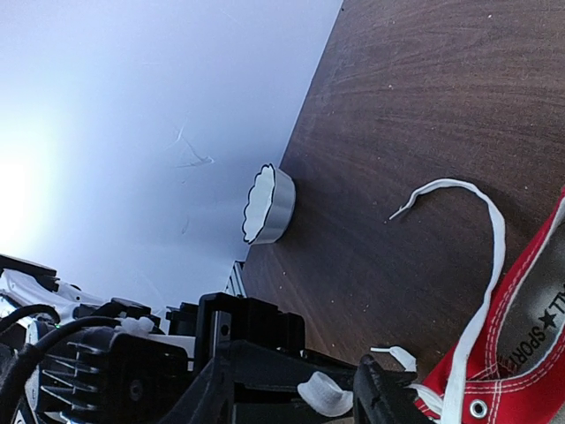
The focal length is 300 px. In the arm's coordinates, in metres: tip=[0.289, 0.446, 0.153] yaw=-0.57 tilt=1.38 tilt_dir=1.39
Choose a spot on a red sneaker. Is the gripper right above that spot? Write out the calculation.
Red sneaker: pixel (526, 355)
Where the gripper would land: (291, 370)
Gap right in the picture ≈ 0.031 m
Gap up in the picture ≈ -0.006 m (measured in the arm's xy plane; from this camera angle, the point appears above the landing spot)
Picture right, in the arm's axes = (cos(yaw), sin(yaw)) = (cos(-0.57), sin(-0.57)) = (0.842, -0.540)
Picture up, in the arm's axes = (-sin(yaw), cos(yaw)) = (0.540, 0.842)
Move = gap right × picture right + gap up × picture up = 0.031 × (0.842, -0.540) + (-0.006) × (0.540, 0.842) = (0.023, -0.022) m
New position = tip + move = (0.289, 0.446) + (0.023, -0.022) = (0.312, 0.424) m
Length of the move = √(0.023² + (-0.022)²) = 0.032 m
Lined up (within 0.02 m)? 0.032 ≥ 0.02, so no
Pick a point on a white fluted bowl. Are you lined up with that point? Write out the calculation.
White fluted bowl: pixel (274, 223)
Where the gripper would land: (291, 370)
Gap right in the picture ≈ -0.234 m
Gap up in the picture ≈ 0.271 m
Picture right, in the arm's axes = (cos(yaw), sin(yaw)) = (cos(-0.57), sin(-0.57)) = (0.842, -0.540)
Picture up, in the arm's axes = (-sin(yaw), cos(yaw)) = (0.540, 0.842)
Move = gap right × picture right + gap up × picture up = -0.234 × (0.842, -0.540) + 0.271 × (0.540, 0.842) = (-0.051, 0.355) m
New position = tip + move = (0.289, 0.446) + (-0.051, 0.355) = (0.238, 0.801) m
Length of the move = √((-0.051)² + 0.355²) = 0.359 m
Lined up (within 0.02 m)? 0.359 ≥ 0.02, so no
